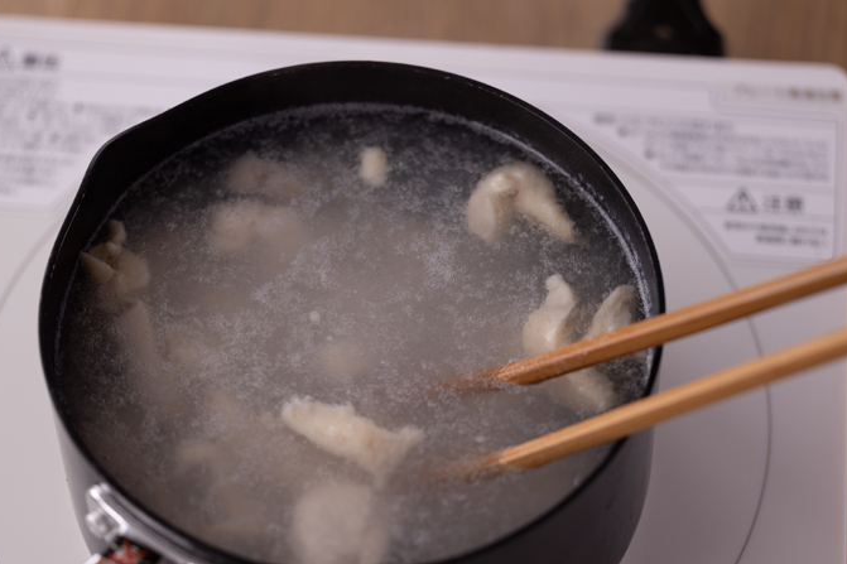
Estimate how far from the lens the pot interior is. Estimated at 17.7in.
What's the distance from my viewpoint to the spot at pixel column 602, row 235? 17.8in, roughly.
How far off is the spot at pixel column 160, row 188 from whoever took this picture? Approximately 18.4in.
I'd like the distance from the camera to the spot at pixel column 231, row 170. It's roughly 18.8in from the lens.
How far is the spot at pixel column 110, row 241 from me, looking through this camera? Maybe 17.7in.
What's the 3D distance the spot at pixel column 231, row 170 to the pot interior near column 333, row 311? It comes to 2.6in.
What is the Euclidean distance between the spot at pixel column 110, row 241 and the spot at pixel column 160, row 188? Straight line: 1.1in.
